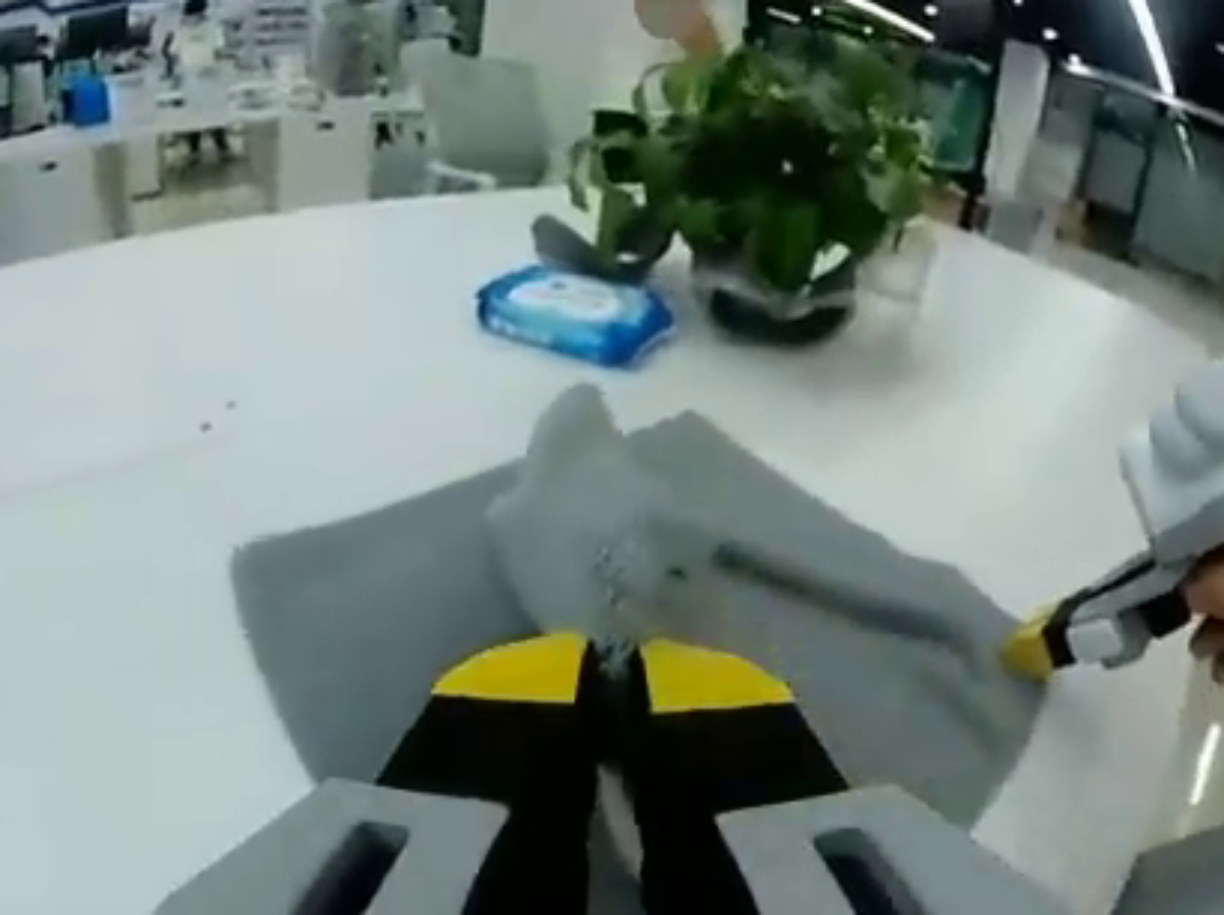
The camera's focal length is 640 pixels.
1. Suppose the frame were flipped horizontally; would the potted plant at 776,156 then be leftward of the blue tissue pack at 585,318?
yes
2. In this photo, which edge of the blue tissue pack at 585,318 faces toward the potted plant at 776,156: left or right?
right
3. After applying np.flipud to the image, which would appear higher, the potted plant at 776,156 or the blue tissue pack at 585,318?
the blue tissue pack
